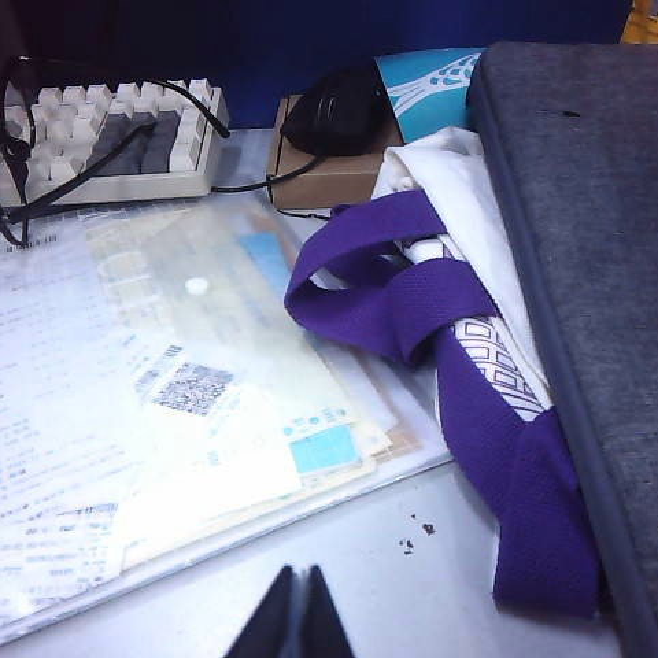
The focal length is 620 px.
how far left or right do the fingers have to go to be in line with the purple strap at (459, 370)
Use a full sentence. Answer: To be in line with the purple strap at (459, 370), the fingertips should slide 4.7 centimetres to the right.
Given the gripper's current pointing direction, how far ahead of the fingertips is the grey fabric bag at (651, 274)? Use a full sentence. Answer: Counting only the direction the gripper points, the grey fabric bag at (651, 274) is ahead of the jaw tips by 16.3 centimetres.
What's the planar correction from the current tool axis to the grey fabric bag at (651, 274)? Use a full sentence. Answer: The in-plane displacement from the gripper axis to the grey fabric bag at (651, 274) amounts to 12.2 centimetres to the right and 3.0 centimetres down.
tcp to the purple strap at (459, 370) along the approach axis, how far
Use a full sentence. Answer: Along the tool axis, the purple strap at (459, 370) sits beyond the tool tip by 14.2 centimetres.
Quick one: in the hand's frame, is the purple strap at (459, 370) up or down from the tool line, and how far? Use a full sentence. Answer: In the tool frame, the vertical correction needed to align with the purple strap at (459, 370) is 6.3 centimetres down.
